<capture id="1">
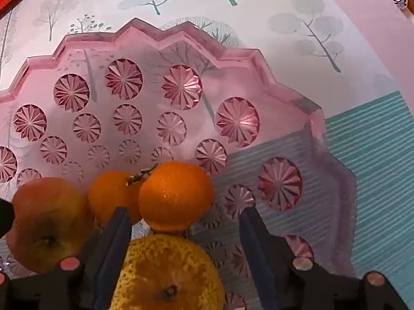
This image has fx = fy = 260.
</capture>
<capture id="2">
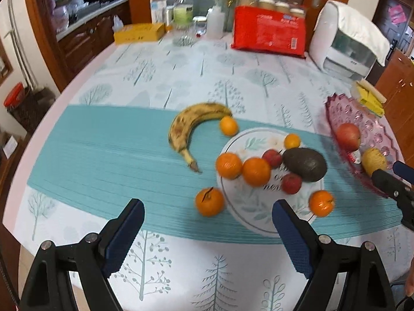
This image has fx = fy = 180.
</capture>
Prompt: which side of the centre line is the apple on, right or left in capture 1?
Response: left

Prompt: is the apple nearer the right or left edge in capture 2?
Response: right

